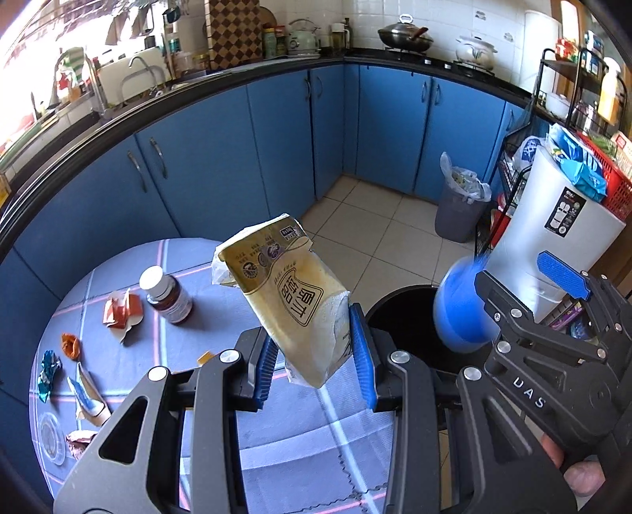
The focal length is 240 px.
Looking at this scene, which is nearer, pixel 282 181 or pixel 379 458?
pixel 379 458

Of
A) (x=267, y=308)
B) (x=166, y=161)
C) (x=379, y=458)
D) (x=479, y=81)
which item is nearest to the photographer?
(x=267, y=308)

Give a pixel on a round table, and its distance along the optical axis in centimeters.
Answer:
(277, 447), 16.4 centimeters

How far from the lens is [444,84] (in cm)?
80.6

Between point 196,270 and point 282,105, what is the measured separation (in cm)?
72.8

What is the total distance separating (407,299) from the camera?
1.185ft

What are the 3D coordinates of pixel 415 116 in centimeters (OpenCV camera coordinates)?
(50.2, -68.5, 100.1)

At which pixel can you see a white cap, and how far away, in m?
(153, 280), 0.204 m

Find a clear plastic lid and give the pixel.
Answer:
[51,439]

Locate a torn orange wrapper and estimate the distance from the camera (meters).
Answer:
(121, 312), 0.225 meters

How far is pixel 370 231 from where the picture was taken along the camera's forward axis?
1198 mm

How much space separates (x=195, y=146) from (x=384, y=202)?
3.531 ft

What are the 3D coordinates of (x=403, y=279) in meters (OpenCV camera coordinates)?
(0.381, 0.106, 0.995)

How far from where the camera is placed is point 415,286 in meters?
0.347

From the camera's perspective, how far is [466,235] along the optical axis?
107.1cm

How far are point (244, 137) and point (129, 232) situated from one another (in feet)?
1.460

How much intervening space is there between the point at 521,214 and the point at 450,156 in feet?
2.163

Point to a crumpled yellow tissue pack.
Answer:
(290,293)

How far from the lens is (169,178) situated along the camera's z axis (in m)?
0.512

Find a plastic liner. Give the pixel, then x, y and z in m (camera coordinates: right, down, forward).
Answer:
(478, 191), at (0.745, -0.286, 0.901)

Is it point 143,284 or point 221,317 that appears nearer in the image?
point 143,284

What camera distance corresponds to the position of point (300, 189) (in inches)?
43.86

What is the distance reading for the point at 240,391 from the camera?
0.211 feet
